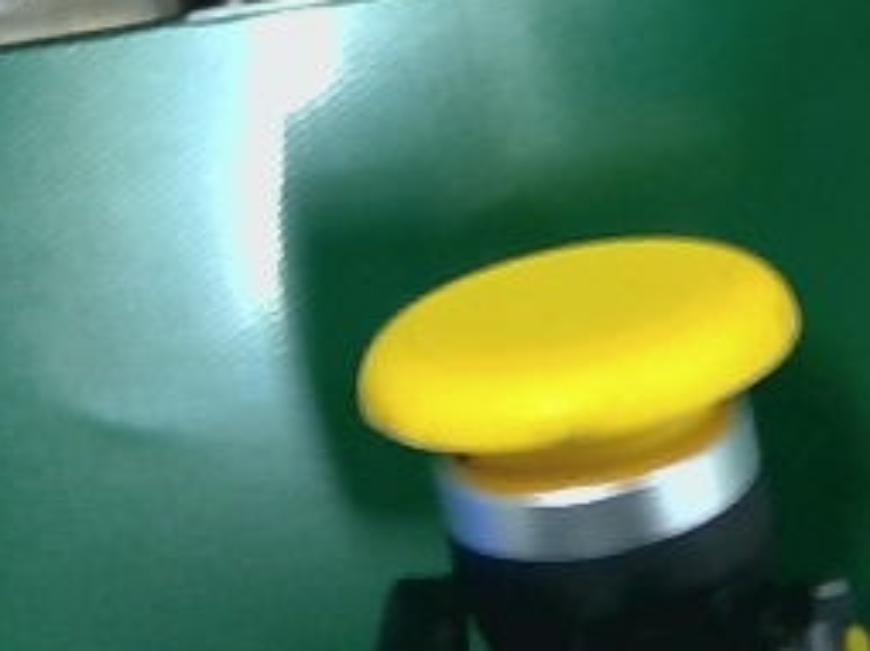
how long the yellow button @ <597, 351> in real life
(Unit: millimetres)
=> I make the yellow button @ <597, 351> about 41 mm.
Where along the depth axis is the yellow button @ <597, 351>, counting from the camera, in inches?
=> 5.4 in, roughly.
